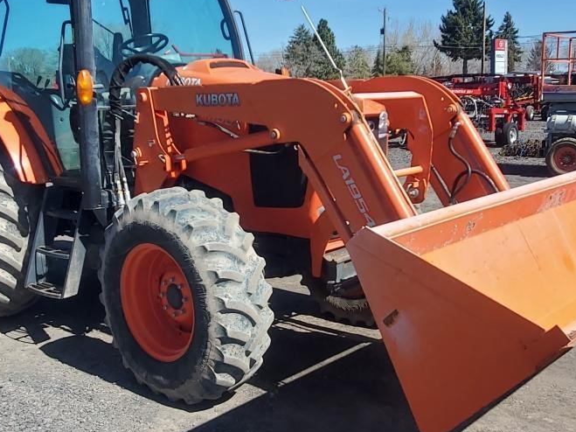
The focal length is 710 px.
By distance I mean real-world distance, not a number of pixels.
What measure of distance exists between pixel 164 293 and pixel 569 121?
11.9 meters

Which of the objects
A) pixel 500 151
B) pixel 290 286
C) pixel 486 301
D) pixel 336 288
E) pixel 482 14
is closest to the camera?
pixel 486 301

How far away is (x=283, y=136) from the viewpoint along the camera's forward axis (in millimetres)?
3764

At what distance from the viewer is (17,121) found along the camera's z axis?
5022 millimetres

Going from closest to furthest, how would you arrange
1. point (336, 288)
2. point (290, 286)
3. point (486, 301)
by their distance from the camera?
1. point (486, 301)
2. point (336, 288)
3. point (290, 286)

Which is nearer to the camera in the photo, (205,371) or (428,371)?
(428,371)

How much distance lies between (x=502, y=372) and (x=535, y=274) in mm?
1051

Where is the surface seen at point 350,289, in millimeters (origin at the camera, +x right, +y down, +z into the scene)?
(362, 429, 4179)

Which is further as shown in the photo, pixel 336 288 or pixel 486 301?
pixel 336 288

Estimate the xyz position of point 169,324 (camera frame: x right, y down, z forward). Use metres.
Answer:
(-0.69, 0.62, 4.10)

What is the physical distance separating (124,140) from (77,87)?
52cm

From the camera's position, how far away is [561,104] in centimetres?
1418

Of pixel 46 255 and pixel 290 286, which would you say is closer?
pixel 46 255

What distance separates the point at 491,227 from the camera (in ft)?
12.1

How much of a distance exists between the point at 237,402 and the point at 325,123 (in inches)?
62.5

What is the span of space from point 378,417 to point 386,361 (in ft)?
2.47

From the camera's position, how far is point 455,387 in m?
2.96

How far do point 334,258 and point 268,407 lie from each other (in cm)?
91

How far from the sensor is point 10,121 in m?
5.01

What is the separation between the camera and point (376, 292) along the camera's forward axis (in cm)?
287

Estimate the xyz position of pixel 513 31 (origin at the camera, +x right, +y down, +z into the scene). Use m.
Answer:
(19.83, -16.20, 61.57)

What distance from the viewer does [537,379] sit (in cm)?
415

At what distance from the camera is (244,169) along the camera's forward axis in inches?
170
